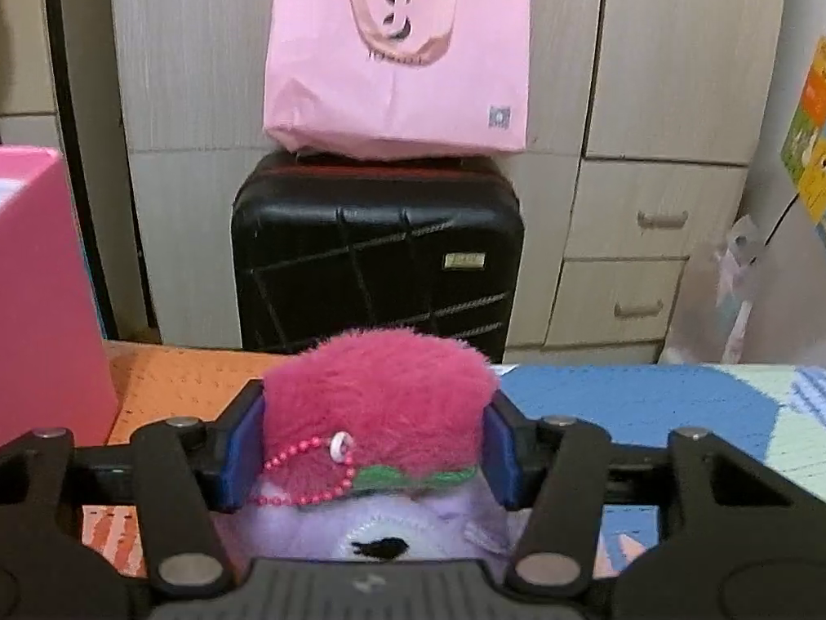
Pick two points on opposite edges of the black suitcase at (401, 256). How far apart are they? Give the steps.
True size ~ 33.5 cm
Edges: (233, 249), (519, 261)
Size in the image = sqrt((519 - 233)**2 + (261 - 249)**2) = 286 px
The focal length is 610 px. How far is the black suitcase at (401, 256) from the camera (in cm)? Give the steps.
Distance = focal length * true size / size in the image = 610 * 33.5 / 286 = 71.5 cm
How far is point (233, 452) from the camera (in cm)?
10.8
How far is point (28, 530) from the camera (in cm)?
6.0
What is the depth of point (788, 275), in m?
0.80
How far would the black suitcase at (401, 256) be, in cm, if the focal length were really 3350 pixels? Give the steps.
Distance = focal length * true size / size in the image = 3350 * 33.5 / 286 = 392.4 cm
